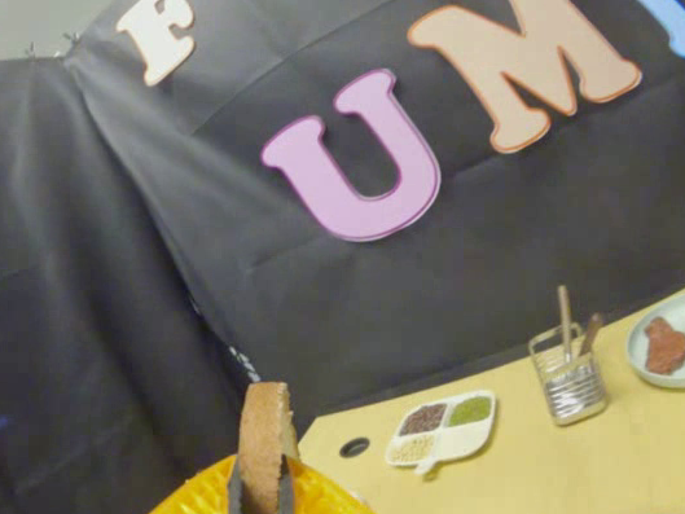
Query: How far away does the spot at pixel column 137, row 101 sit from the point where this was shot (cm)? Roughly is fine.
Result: 98 centimeters
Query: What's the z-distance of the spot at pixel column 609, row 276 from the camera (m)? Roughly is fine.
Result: 0.71 meters
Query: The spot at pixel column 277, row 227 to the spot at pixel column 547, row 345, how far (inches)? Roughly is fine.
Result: 24 inches
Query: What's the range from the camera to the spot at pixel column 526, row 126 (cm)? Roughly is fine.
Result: 71 centimeters
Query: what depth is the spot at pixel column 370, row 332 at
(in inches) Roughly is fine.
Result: 36 inches
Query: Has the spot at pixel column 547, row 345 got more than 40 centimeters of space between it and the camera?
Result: Yes
